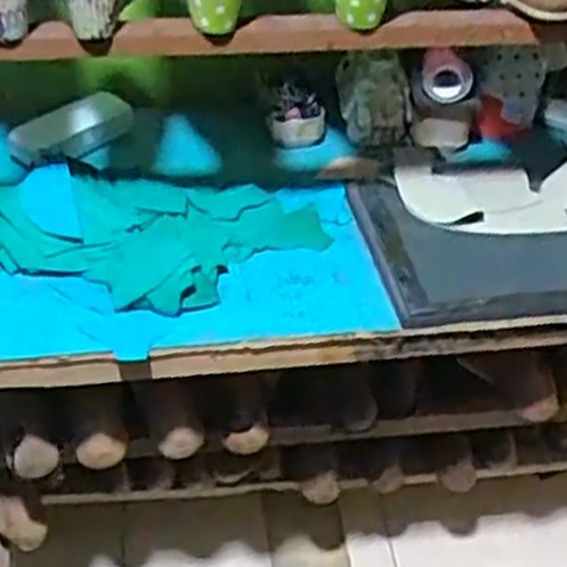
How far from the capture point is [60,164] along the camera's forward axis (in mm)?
910

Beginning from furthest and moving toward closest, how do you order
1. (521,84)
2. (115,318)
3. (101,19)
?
1. (521,84)
2. (115,318)
3. (101,19)

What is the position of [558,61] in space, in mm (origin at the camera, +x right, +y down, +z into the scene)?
(335, -270, 1120)

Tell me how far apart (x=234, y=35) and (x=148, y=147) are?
302 millimetres

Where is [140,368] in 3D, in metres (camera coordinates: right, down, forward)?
(-0.133, 0.078, 0.853)

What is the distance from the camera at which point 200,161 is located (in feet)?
3.52

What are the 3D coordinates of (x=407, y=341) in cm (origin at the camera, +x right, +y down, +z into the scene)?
(12.0, 5.6, 90.0)

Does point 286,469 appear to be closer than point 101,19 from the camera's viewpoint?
No

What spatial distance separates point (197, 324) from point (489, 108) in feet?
1.63

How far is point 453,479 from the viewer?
1.25 meters

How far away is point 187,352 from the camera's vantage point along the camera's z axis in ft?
2.78

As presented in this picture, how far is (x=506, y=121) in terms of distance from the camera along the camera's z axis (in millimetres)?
1145

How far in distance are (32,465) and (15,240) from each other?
9.55 inches

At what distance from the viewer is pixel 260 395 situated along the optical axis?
1.03m

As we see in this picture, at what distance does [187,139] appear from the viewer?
1074 mm

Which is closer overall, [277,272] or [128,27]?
[128,27]

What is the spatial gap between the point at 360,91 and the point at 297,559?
688mm

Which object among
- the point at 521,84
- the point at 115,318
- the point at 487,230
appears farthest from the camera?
the point at 521,84

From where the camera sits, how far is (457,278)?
36.46 inches

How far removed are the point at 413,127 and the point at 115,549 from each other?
2.270 feet

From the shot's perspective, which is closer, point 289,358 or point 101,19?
point 101,19

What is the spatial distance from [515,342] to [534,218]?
15.9 centimetres

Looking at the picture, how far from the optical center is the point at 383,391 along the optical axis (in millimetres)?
1058
